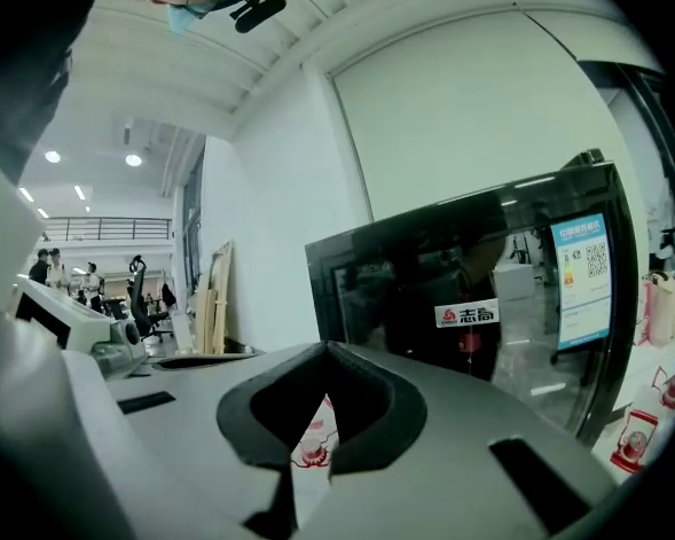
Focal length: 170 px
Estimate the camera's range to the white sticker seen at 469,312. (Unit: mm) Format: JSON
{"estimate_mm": 141}

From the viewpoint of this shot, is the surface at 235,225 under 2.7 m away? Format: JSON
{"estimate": true}

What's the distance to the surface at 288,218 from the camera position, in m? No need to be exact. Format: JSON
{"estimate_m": 1.03}

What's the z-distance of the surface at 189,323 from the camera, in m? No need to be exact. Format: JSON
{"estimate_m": 1.72}

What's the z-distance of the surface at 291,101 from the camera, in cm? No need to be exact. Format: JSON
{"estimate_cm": 96}

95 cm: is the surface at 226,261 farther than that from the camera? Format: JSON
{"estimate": true}

